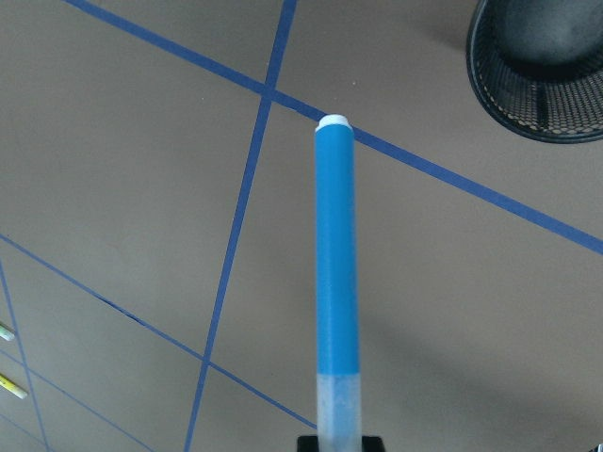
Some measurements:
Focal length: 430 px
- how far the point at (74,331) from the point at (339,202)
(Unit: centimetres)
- 73.0 cm.
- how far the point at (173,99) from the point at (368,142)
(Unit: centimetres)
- 19.1 cm.
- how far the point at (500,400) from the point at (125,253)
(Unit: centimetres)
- 46.7 cm.
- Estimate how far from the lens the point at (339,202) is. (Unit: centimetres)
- 15.7 cm.
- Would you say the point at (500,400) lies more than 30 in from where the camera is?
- No.
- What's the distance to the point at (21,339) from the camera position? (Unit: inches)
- 33.5 in.
